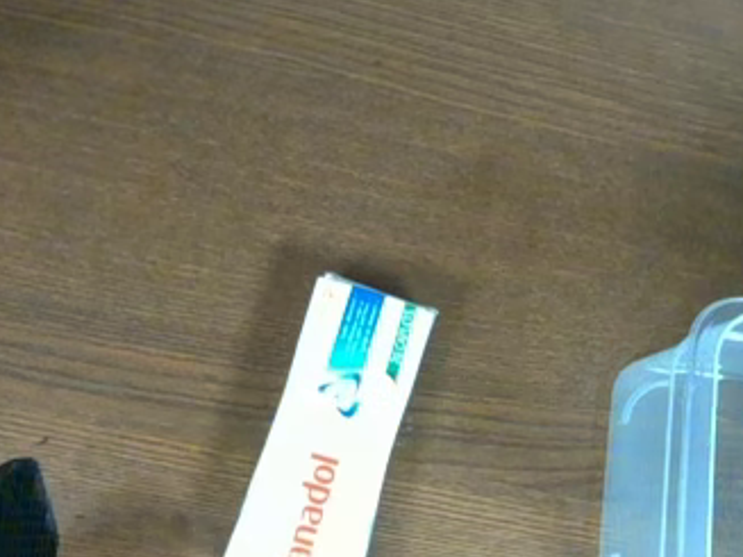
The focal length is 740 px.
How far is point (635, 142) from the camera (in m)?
0.374
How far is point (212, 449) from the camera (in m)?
0.304
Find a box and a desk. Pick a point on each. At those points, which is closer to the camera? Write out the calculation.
Box: pixel (330, 449), depth ≈ 28.1 cm
Desk: pixel (142, 53), depth ≈ 35.0 cm
Depths: 28.1 < 35.0
Answer: box
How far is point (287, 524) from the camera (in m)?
0.274
